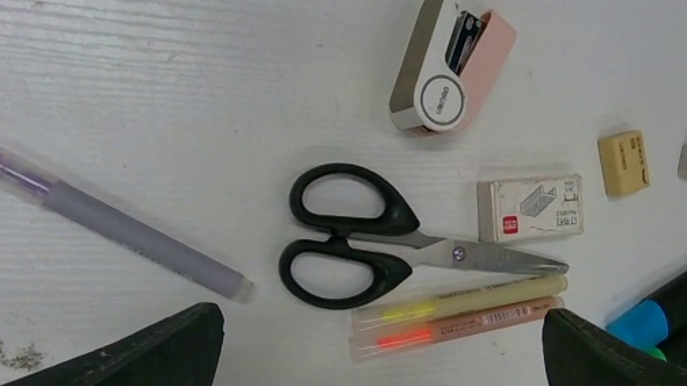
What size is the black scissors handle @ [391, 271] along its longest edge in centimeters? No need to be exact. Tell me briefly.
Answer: 5cm, roughly.
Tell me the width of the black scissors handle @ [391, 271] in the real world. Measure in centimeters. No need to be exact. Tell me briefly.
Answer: Around 3cm, I'd say.
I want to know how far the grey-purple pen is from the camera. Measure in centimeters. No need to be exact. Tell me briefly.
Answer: It's roughly 19cm from the lens.
